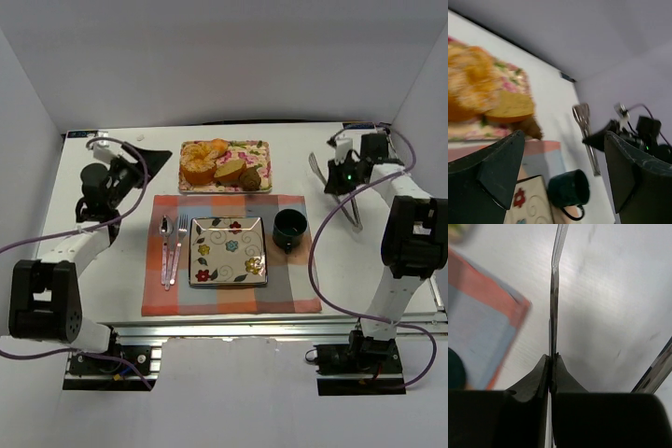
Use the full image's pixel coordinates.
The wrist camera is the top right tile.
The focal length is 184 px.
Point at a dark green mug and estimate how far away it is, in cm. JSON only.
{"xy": [569, 189], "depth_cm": 44.9}
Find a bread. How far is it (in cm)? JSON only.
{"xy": [510, 106], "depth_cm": 39.6}
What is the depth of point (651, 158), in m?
0.087
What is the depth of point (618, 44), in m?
0.750
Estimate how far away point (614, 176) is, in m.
0.115
